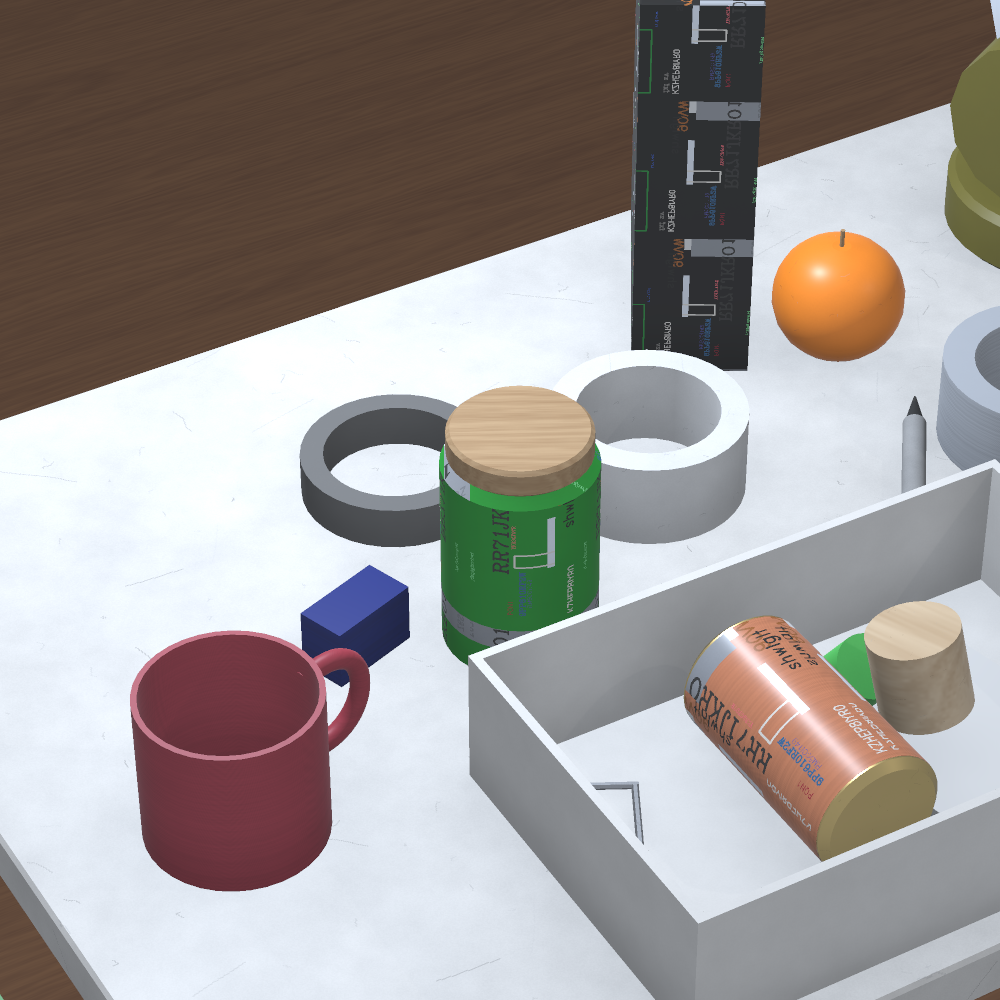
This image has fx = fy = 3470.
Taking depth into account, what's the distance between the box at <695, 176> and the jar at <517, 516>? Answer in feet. 0.9 ft
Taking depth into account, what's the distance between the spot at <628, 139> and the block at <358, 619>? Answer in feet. 6.2 ft
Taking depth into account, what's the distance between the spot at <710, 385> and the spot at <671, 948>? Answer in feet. 1.3 ft
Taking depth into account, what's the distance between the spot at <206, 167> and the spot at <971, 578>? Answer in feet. 6.0 ft
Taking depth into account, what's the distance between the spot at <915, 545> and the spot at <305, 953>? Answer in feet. 1.2 ft
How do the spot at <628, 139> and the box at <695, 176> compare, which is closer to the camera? the box at <695, 176>
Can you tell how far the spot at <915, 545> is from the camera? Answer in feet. 5.6 ft
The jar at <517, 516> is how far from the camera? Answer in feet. 5.4 ft
